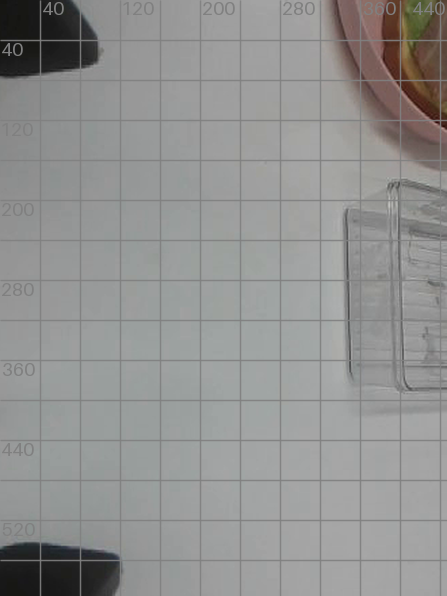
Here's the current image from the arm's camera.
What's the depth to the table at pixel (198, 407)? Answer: 14.7 in
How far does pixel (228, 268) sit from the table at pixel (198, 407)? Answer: 3.2 in
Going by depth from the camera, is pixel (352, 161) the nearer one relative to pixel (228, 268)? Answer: no
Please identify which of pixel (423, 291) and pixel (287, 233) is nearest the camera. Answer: pixel (287, 233)
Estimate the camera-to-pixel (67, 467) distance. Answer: 13.0 in
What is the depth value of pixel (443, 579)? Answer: 18.4 in
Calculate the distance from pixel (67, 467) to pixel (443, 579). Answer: 11.3 in
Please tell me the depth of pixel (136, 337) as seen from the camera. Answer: 14.1 in
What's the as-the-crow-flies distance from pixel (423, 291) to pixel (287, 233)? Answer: 5.0 in
